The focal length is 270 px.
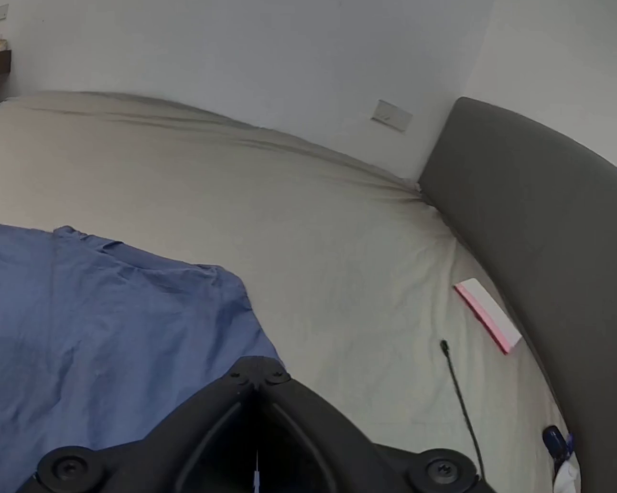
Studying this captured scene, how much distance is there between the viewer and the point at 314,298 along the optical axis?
39.5 centimetres

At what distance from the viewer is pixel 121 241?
30.9 centimetres

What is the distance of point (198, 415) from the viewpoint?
64 mm

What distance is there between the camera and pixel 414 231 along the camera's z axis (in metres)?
0.77

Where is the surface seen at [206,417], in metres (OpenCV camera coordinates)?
(-0.027, 0.050, 0.064)

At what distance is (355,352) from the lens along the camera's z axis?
342mm

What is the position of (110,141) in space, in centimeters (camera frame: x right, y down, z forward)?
(-50.1, -27.9, 53.4)

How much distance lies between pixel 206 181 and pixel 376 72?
2.943 ft

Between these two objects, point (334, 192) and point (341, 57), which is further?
point (341, 57)

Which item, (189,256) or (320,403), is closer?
(320,403)

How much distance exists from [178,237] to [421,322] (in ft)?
1.42

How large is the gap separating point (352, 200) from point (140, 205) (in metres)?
0.56

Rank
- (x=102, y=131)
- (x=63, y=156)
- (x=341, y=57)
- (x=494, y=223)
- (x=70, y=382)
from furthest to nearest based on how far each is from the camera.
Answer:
(x=341, y=57), (x=494, y=223), (x=102, y=131), (x=63, y=156), (x=70, y=382)

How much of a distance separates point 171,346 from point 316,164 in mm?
778

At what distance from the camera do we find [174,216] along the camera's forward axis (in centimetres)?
41.1

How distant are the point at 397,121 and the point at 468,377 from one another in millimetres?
1070

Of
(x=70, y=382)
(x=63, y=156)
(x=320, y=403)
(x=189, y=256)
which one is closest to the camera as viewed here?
(x=320, y=403)

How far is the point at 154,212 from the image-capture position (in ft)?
1.30

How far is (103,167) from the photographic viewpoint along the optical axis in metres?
0.44

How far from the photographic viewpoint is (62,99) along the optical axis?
2.193ft

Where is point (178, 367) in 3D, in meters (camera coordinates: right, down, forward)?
(-0.124, 0.121, 0.229)

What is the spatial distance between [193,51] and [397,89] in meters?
0.87

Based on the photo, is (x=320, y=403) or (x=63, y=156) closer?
(x=320, y=403)
